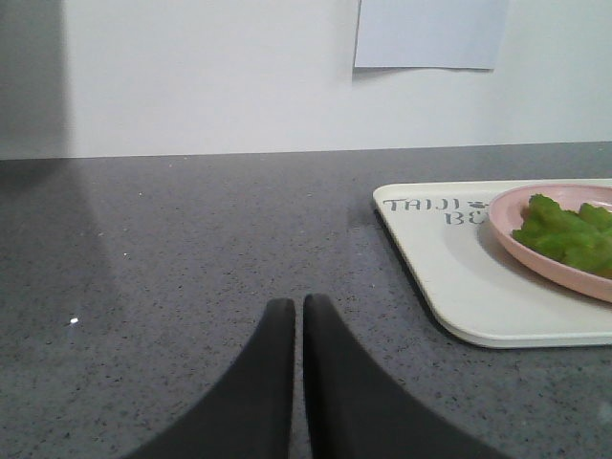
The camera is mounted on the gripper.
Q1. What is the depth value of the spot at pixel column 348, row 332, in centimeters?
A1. 9.6

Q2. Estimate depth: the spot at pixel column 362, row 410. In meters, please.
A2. 0.069

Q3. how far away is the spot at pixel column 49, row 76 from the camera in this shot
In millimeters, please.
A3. 646

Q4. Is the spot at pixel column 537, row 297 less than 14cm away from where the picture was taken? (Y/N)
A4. N

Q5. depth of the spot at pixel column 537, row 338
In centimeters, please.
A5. 28.5

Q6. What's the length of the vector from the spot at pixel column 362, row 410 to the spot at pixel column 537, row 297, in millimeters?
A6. 313

